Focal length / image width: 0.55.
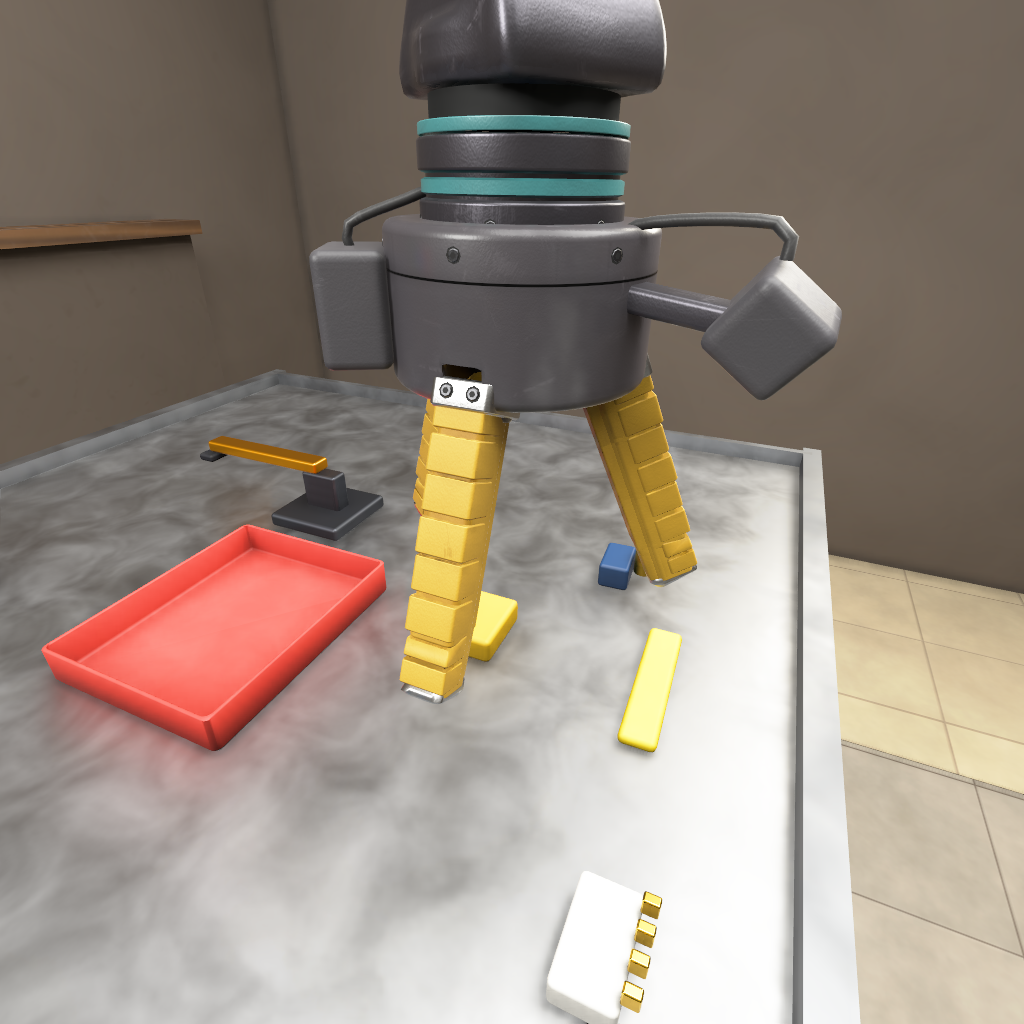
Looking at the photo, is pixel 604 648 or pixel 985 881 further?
pixel 985 881

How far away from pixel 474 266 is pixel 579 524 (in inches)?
17.60

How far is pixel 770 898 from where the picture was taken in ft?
0.918

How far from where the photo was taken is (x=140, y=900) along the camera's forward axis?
277 mm

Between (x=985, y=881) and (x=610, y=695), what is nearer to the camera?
(x=610, y=695)

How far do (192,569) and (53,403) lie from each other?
133.1cm

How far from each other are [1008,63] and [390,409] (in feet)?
5.251

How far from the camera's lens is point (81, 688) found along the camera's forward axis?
15.18 inches

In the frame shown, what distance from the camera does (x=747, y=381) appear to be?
0.495 ft

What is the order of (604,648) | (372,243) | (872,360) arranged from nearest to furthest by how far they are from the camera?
(372,243) < (604,648) < (872,360)

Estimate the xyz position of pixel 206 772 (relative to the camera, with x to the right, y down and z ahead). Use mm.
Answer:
(-176, 150, 337)

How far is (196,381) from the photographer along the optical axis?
179.6cm

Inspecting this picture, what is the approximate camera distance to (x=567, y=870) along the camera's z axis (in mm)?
291

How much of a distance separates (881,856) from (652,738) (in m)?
1.068

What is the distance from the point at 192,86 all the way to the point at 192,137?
13.5 centimetres

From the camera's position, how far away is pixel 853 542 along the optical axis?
191.3 centimetres

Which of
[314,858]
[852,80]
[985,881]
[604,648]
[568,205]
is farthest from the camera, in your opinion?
[852,80]

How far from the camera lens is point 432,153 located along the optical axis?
0.161 m

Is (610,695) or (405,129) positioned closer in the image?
(610,695)

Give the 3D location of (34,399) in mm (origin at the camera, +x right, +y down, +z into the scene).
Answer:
(-1143, -269, 1403)

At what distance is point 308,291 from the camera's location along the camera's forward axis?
2.310m

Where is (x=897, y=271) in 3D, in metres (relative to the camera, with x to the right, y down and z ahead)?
(1.021, -0.637, 1.552)

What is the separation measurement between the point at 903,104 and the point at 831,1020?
72.93 inches
